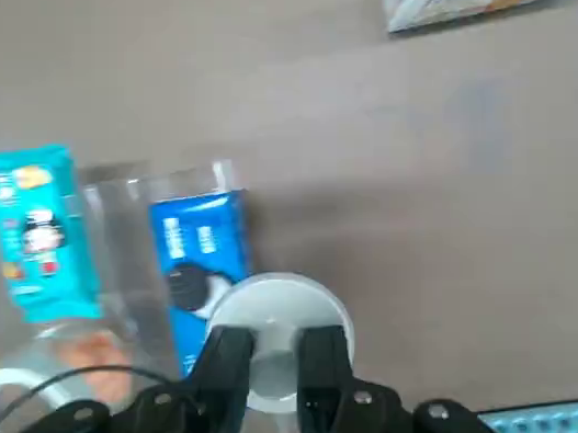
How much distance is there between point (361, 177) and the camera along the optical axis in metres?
0.394

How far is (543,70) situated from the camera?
37.0 cm

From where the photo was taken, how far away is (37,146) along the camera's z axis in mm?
404

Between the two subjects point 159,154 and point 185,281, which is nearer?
point 185,281

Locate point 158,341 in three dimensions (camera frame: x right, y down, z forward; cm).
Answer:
(-12.9, 12.4, 42.6)

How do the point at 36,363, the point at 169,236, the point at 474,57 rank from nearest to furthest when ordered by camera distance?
1. the point at 36,363
2. the point at 169,236
3. the point at 474,57

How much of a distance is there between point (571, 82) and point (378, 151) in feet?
0.604

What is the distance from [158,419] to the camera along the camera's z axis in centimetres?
9.5

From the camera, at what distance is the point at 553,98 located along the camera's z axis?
37.3cm

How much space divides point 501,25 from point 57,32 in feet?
1.308

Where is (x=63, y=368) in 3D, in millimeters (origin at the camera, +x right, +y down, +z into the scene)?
(-138, 93, 263)

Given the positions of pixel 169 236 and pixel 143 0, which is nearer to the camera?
pixel 169 236

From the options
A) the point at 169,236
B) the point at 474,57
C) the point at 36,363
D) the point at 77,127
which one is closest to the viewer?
the point at 36,363

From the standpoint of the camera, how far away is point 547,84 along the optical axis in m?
0.371

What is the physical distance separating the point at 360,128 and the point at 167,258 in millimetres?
203

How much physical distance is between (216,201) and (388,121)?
0.578ft

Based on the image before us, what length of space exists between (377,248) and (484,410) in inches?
8.00

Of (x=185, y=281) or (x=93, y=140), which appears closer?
(x=185, y=281)

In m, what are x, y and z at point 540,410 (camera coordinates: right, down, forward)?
(0.250, 0.194, 0.411)

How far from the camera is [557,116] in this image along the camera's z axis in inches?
14.78

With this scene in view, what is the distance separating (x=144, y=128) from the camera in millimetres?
397

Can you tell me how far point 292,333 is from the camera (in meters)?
0.154

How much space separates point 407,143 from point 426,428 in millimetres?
325
